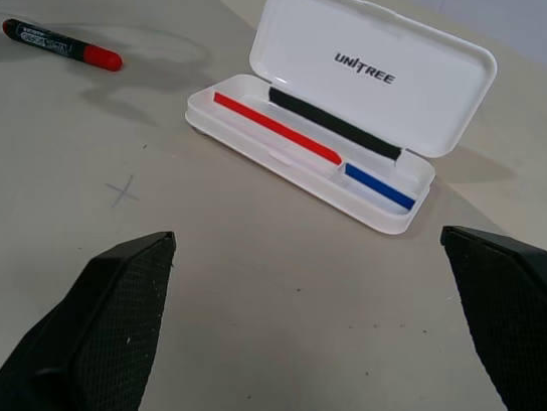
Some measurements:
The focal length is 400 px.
lens-to-point (130, 192) distance = 27cm
point (86, 173) to point (116, 145) dist = 4cm
point (116, 145) distance from lens = 30cm
